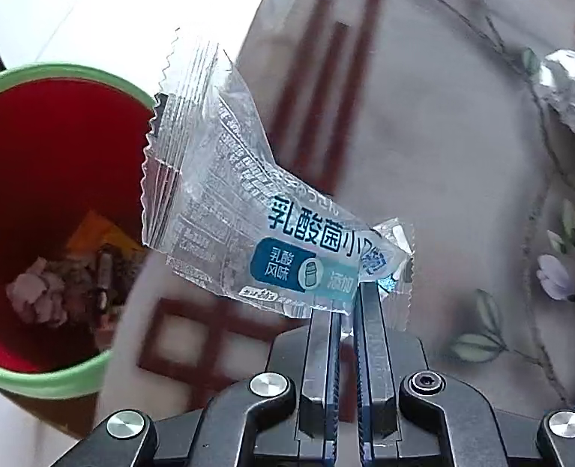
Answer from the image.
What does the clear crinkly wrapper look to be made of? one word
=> Plastic
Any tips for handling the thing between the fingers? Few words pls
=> grip gently, it's light and crumples easily
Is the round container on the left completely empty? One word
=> No
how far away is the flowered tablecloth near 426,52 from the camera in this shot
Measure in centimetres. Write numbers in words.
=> twenty-eight centimetres
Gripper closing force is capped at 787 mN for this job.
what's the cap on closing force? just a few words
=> 787 mN
